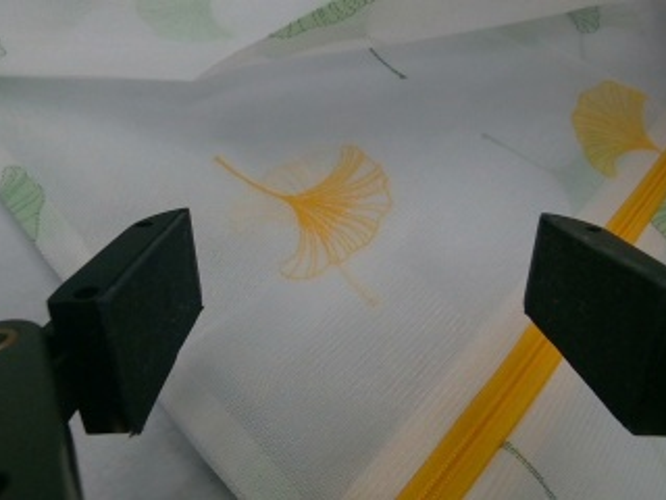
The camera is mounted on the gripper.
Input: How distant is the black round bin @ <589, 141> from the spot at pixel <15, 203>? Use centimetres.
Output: not found
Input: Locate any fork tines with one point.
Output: no fork tines in this image
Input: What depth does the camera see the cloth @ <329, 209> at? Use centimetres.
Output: 14.9 centimeters
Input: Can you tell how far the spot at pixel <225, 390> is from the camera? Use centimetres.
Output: 11.7 centimeters
